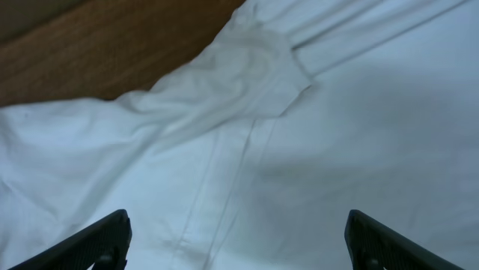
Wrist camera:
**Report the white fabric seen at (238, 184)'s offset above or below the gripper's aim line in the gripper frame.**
40 mm down

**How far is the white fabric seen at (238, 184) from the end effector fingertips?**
86 mm

